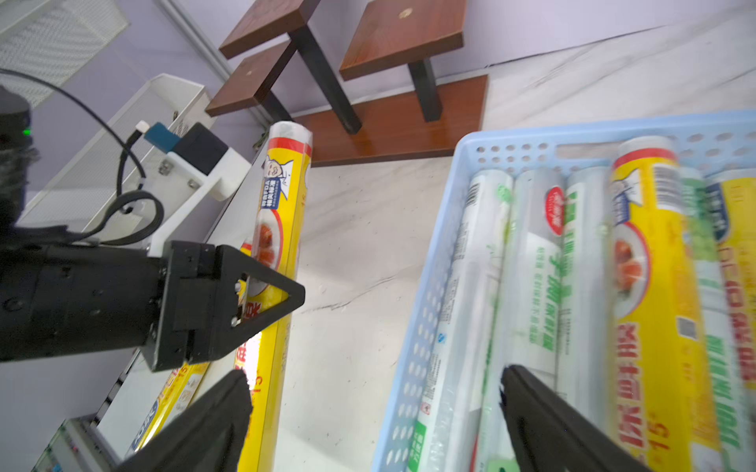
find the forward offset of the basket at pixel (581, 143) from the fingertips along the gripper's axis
19.8 centimeters

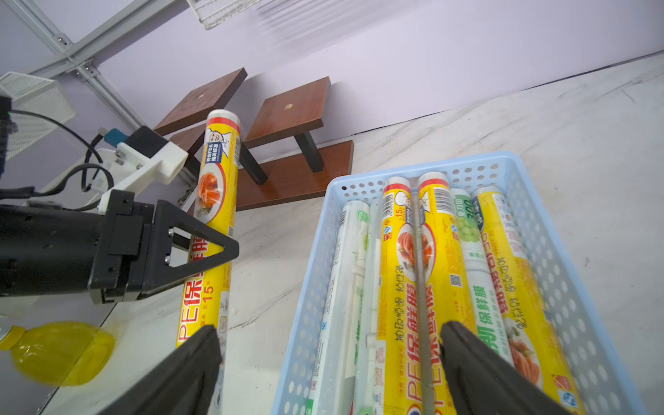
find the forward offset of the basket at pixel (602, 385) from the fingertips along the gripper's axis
3.2 centimeters

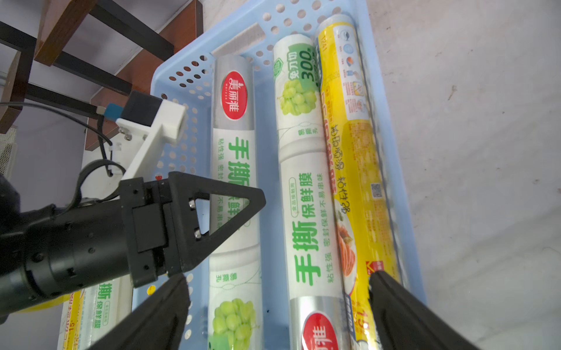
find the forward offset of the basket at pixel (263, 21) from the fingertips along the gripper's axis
17.1 centimeters

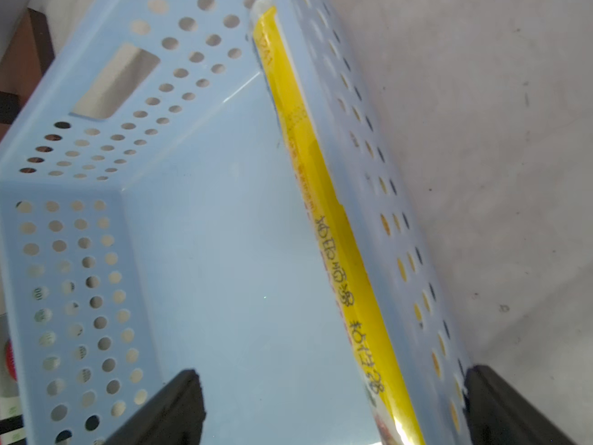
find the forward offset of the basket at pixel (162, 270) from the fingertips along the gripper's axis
13.8 centimeters

